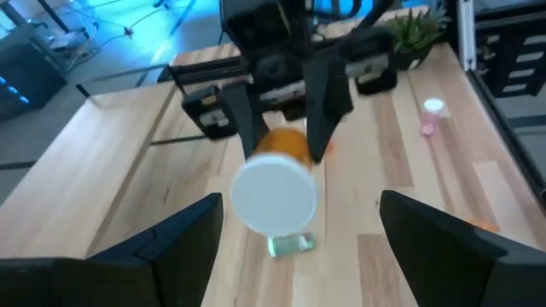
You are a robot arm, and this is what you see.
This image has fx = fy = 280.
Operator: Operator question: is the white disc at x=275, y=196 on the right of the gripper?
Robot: No.
